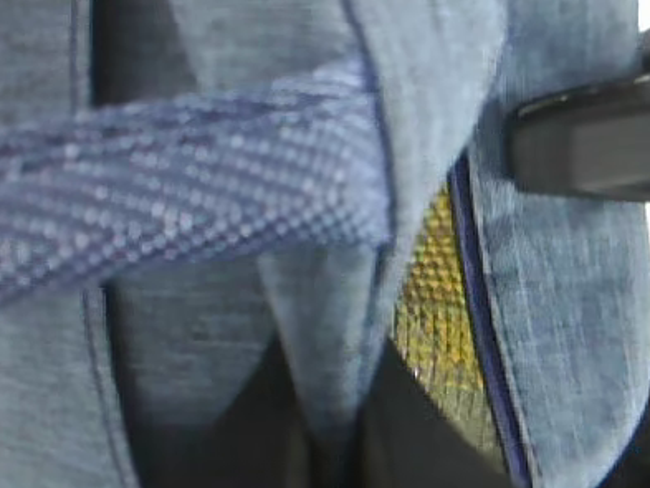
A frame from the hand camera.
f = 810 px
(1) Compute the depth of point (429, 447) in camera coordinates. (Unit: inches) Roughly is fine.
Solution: About 3 inches.
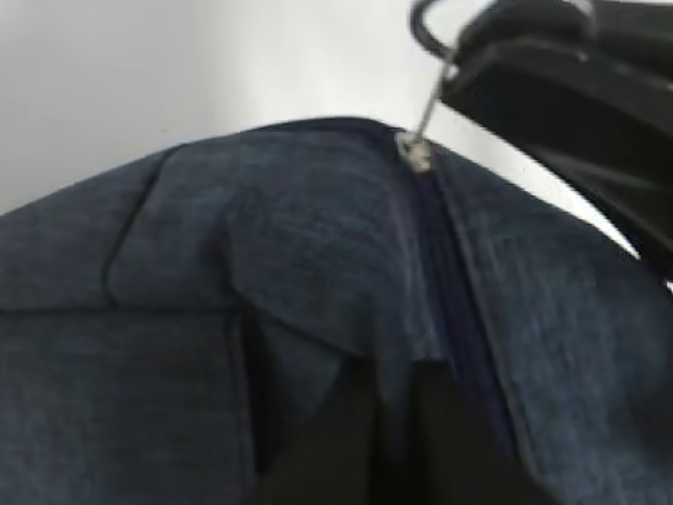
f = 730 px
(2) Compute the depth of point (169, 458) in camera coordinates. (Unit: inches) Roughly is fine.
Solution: About 5 inches.
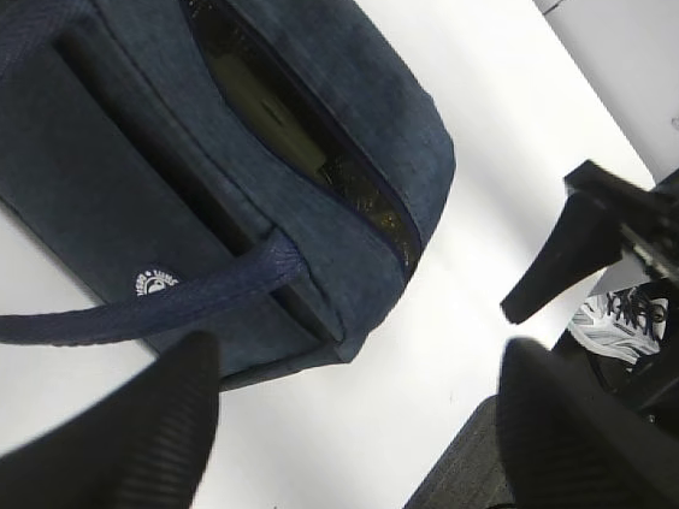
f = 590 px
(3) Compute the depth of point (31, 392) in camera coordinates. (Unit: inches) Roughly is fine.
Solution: About 13 inches.
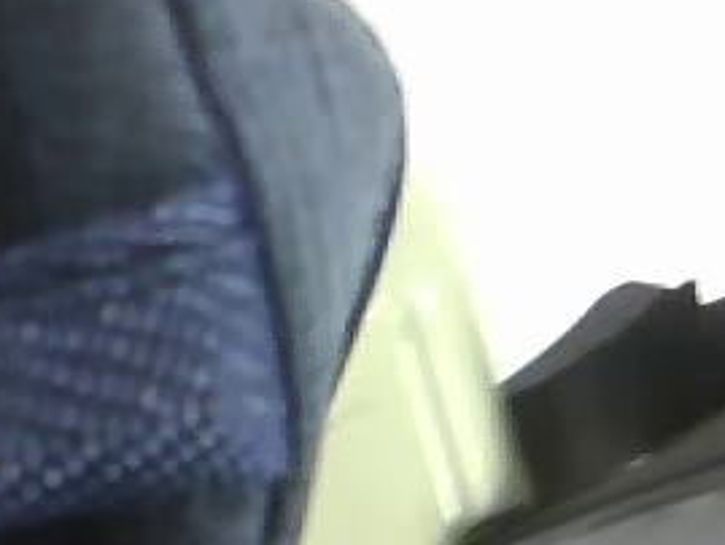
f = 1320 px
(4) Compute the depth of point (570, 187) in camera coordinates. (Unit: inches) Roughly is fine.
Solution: About 23 inches.
